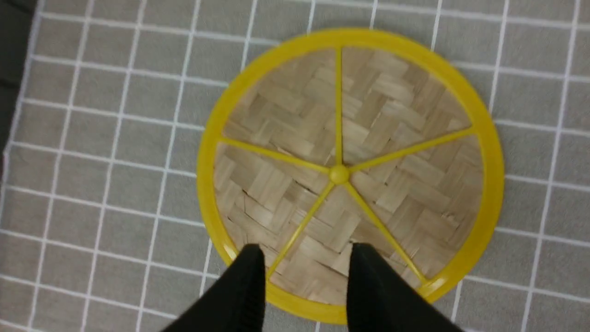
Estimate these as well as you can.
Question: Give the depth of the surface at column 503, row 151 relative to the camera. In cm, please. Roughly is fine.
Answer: 30 centimeters.

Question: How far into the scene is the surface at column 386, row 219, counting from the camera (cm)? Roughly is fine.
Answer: 29 centimeters.

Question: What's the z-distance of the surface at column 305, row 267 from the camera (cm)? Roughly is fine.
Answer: 30 centimeters.

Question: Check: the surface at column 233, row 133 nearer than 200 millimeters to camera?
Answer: No.

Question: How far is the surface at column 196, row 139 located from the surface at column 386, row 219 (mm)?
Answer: 162 millimeters.

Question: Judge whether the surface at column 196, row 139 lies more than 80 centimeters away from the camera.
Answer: No.

